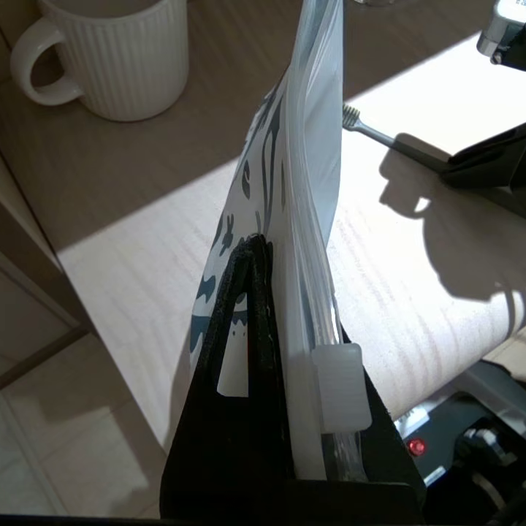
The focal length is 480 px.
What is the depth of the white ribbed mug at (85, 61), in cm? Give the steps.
Real span ≈ 11.7 cm
Opposite edges: (10, 61), (188, 61)
Apparent span = 188 − 10 = 178 px
Depth = focal length × real span ÷ apparent span = 480 × 11.7 ÷ 178 = 31.6 cm
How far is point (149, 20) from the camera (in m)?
0.278
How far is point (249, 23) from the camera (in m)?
0.393
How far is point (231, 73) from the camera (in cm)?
37.5
